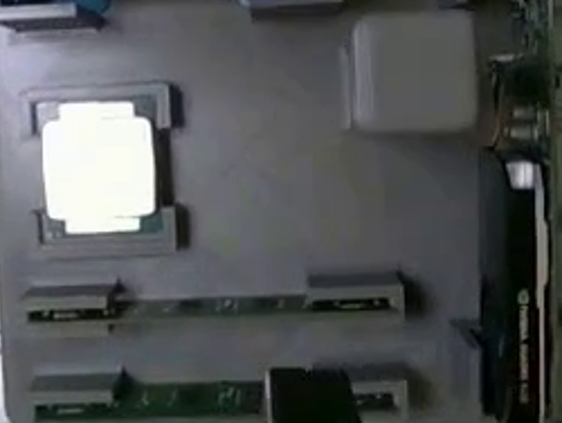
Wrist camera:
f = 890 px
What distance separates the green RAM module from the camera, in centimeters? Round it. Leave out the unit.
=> 34
